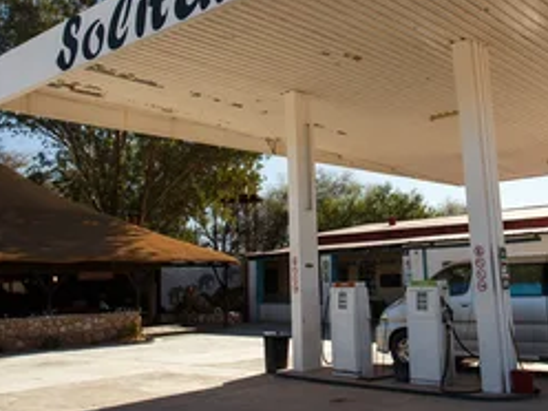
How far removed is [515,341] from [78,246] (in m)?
13.7

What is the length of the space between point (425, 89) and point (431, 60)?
1560 mm

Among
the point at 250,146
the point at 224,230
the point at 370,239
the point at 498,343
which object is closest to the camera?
the point at 498,343

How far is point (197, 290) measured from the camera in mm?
29027

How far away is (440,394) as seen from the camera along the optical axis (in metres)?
9.33

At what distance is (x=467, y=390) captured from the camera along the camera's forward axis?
9498 millimetres

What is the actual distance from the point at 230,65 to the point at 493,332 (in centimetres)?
574

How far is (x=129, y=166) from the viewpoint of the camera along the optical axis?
2907 centimetres

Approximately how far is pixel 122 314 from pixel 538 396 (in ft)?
45.7

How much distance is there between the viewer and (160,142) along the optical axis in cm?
2746

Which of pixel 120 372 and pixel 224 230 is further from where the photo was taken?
pixel 224 230

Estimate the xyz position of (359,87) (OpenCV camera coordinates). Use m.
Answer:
(1.57, -2.17, 12.17)

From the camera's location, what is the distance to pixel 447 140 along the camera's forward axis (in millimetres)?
16318

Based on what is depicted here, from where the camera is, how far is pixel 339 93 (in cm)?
1262

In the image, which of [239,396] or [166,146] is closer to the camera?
[239,396]

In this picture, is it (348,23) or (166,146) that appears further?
(166,146)

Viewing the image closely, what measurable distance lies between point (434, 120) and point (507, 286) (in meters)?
6.03

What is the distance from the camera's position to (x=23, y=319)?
61.1 ft

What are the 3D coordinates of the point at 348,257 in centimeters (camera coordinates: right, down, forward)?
(297, 198, 2691)

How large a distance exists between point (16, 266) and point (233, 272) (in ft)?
45.4

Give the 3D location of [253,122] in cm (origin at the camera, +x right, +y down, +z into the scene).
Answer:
(-44, -188, 1510)

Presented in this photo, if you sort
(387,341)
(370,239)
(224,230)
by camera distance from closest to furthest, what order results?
(387,341) → (370,239) → (224,230)

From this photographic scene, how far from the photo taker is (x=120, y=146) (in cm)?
2669
